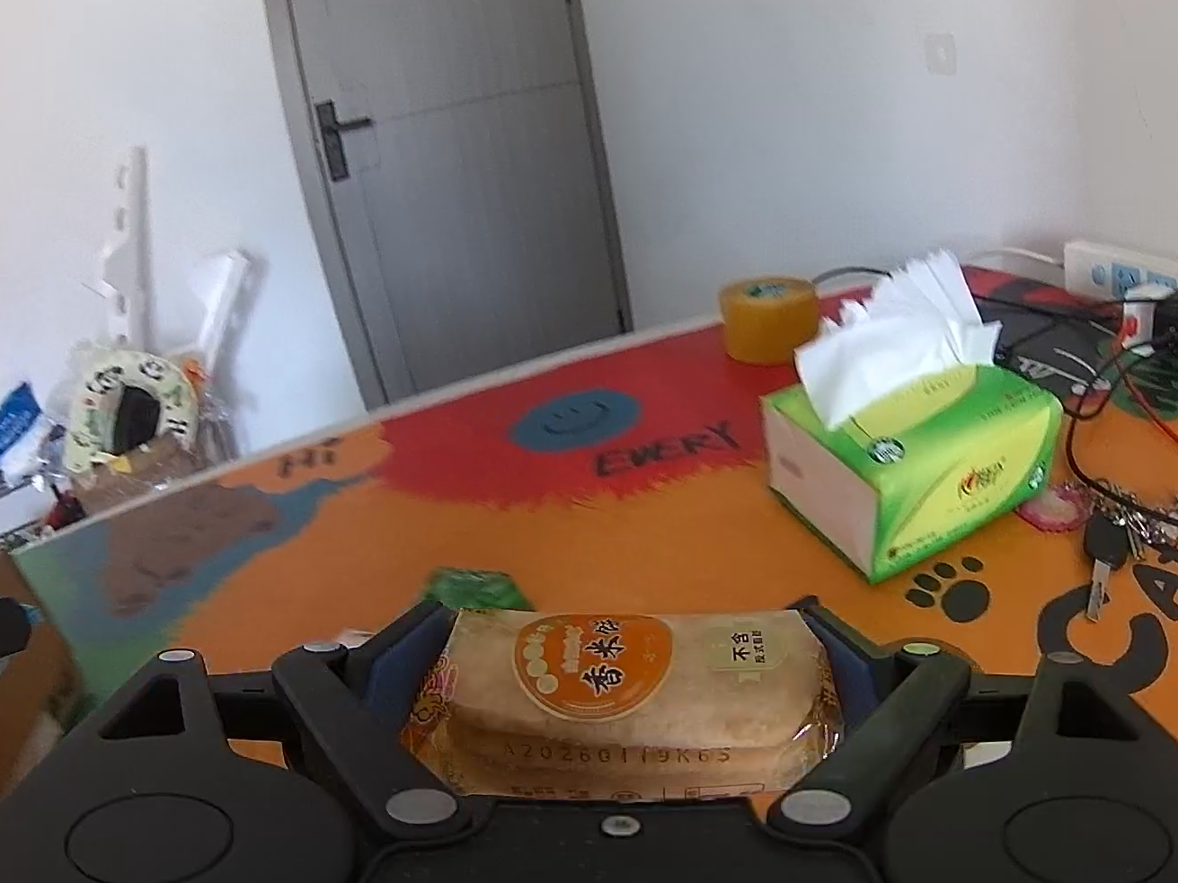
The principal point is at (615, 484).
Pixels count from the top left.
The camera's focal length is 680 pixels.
Express the location of the power strip relative to the camera as a 3D vector in millimetres, with the axes being x right, y down, z forward.
Answer: [473, -160, 460]
how far is the orange label from the camera along each axis (x right, y down, z forward)? give three numbers in millimetres.
Answer: [0, 38, 105]
